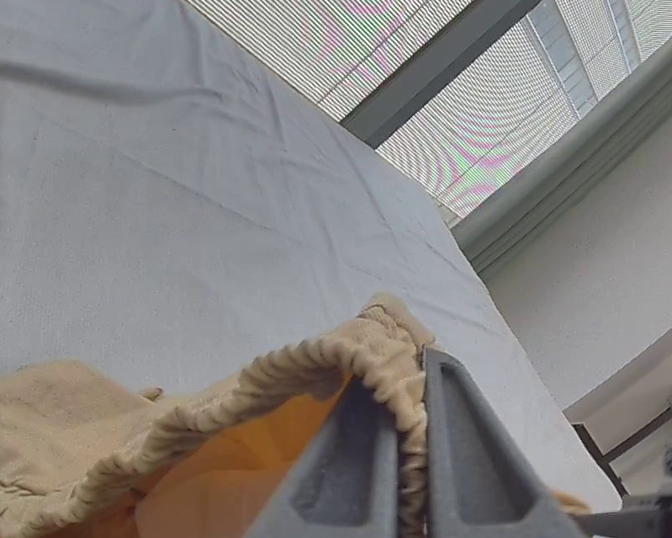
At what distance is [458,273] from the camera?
1.256 m

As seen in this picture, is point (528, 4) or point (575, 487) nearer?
point (575, 487)

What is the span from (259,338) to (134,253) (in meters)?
0.152

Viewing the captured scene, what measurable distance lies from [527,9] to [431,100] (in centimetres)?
47.0

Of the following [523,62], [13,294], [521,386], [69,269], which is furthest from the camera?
[523,62]

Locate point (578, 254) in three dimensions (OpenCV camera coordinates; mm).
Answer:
(1144, -18, 1921)

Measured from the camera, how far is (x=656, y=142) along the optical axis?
1.751 metres

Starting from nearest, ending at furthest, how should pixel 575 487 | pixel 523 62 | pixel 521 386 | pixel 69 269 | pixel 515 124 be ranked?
pixel 69 269 → pixel 575 487 → pixel 521 386 → pixel 523 62 → pixel 515 124

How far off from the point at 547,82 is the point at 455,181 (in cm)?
57.4

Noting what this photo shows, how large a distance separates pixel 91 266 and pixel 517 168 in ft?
6.094

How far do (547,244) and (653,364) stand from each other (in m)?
0.944

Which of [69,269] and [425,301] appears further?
[425,301]

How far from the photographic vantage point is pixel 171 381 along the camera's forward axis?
1.189 ft

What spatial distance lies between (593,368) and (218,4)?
6.623ft

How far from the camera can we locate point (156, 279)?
41.0 cm

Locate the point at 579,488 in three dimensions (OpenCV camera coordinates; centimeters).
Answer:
(47.5, 48.8, 82.1)

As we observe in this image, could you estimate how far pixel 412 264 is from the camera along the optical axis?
0.998m

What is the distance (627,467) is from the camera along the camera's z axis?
211.2 centimetres

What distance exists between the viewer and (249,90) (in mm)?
873

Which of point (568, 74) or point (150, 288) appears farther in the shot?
point (568, 74)

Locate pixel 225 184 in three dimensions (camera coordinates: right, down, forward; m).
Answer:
(-0.154, -0.111, 0.597)

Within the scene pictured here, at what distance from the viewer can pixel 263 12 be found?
43.14 inches

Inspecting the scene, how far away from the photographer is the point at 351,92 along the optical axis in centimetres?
141.4
